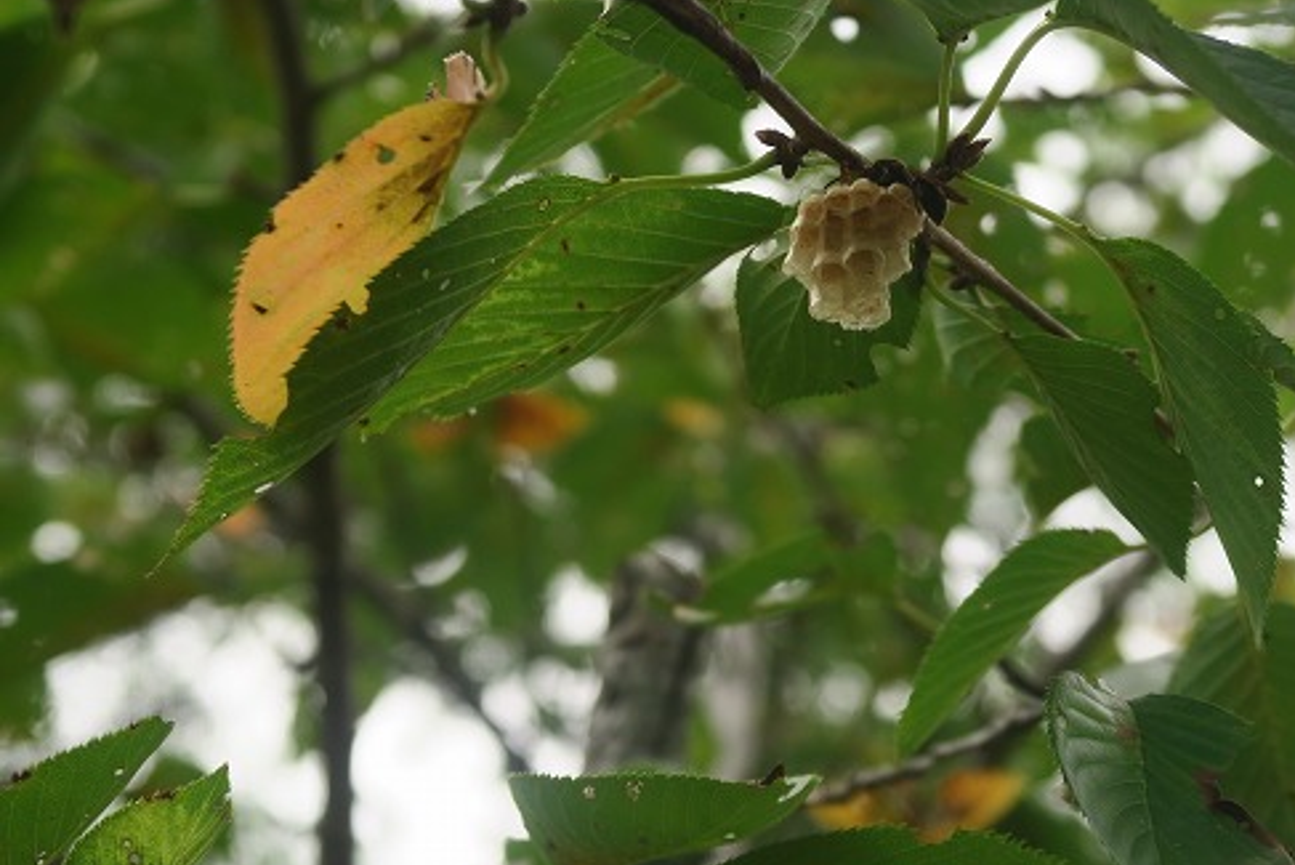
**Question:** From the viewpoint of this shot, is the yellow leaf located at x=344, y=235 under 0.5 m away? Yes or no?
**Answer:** yes

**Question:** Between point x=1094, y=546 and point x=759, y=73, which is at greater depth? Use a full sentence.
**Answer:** Looking at point x=1094, y=546 and point x=759, y=73, the one further back is point x=1094, y=546.

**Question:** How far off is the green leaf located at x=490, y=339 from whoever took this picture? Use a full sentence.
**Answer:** The green leaf located at x=490, y=339 is at a depth of 0.413 m.

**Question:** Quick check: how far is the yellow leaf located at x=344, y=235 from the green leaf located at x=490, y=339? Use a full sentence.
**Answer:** distance from the yellow leaf located at x=344, y=235 to the green leaf located at x=490, y=339 is roughly 0.028 m

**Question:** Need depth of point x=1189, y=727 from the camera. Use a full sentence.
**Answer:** The depth of point x=1189, y=727 is 0.414 m.

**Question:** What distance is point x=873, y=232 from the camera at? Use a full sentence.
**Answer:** The scene depth at point x=873, y=232 is 0.405 m.

